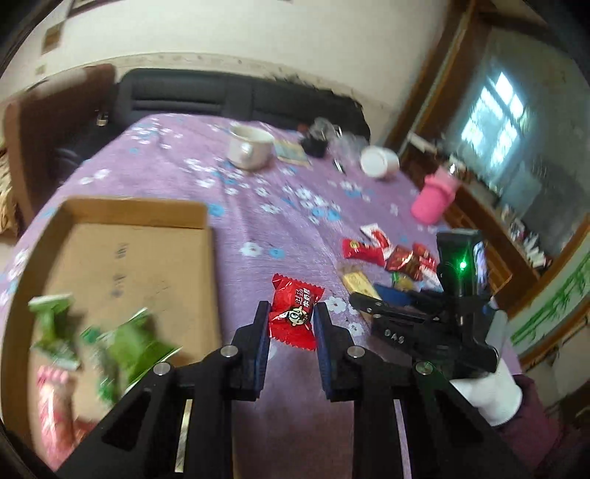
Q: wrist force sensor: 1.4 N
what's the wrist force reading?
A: 1.4 N
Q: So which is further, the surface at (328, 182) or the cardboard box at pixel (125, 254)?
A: surface at (328, 182)
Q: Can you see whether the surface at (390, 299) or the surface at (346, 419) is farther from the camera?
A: surface at (390, 299)
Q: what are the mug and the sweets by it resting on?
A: They're on a table covered with a purple floral cloth.
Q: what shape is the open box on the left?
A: roughly rectangular
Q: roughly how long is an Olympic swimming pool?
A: An Olympic swimming pool is 50 metres long.
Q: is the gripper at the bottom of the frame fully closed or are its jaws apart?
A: jaws apart, not fully closed
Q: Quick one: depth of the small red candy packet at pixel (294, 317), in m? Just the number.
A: 0.12
